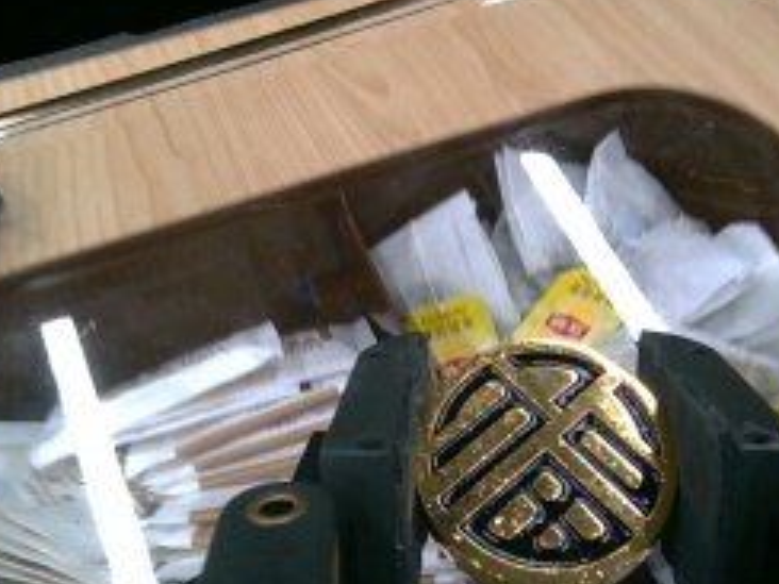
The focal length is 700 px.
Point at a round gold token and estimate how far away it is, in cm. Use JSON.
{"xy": [544, 477], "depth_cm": 8.6}
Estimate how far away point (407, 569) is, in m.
0.077
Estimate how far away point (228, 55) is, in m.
0.333
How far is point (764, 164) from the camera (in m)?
0.212
